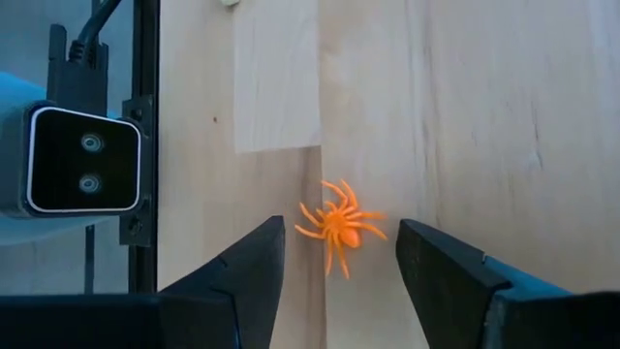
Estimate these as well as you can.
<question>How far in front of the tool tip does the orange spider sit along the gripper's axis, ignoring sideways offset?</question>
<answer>About 0.4 inches, forward only.</answer>
